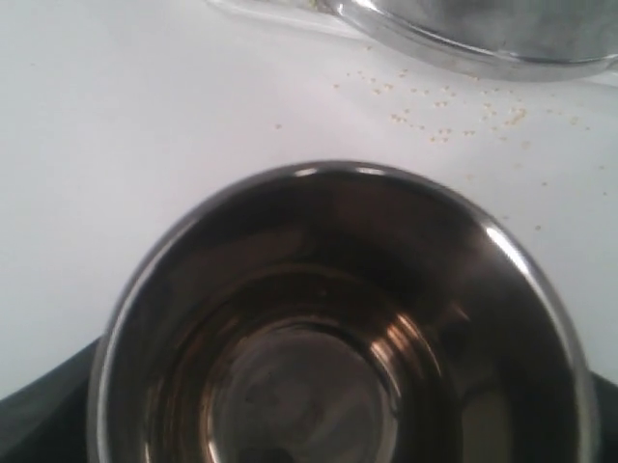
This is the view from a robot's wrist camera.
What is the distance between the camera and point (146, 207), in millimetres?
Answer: I'd say 159 mm.
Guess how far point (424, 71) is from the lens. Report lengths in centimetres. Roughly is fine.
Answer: Looks like 21 cm.
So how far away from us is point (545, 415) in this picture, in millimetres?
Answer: Depth: 85 mm.
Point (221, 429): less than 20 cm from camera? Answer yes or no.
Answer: yes
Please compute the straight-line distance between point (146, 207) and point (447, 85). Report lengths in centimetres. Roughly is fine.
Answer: About 13 cm.
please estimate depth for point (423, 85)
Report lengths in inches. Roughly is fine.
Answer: I'd estimate 8 in.
